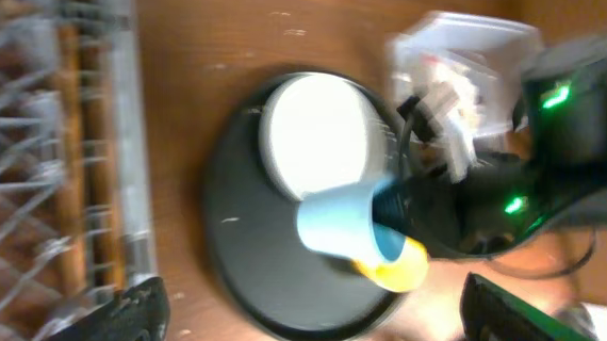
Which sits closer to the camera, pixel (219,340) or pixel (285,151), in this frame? Pixel (219,340)
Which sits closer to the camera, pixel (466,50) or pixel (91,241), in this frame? Pixel (91,241)
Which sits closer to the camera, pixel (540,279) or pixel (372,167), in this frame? Pixel (372,167)
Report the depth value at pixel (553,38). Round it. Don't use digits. Eighty-one centimetres
